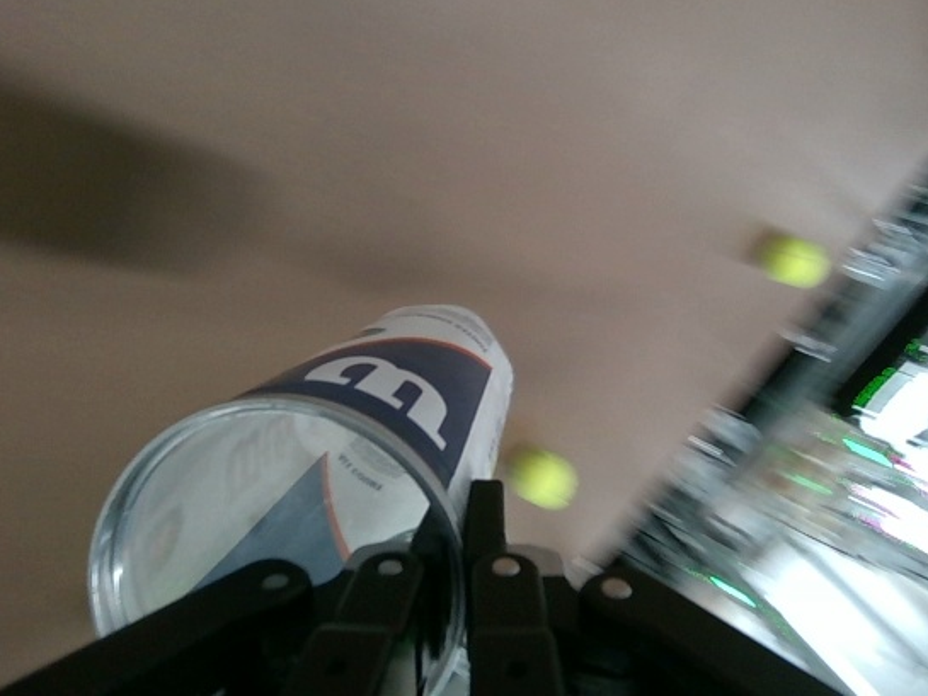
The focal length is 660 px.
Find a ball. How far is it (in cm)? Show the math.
Location: (540, 475)
Opposite edges: (529, 501), (553, 452)
Size in pixels = √((553 - 529)² + (501 - 452)²) = 55 px
Real size ≈ 6.5 cm
Depth = focal length · real size / size in pixels = 660 · 6.5 / 55 = 78.0 cm
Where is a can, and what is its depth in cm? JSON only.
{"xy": [327, 462], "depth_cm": 22.1}
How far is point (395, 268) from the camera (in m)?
0.49
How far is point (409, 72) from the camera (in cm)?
39.4
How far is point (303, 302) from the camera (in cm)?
45.5
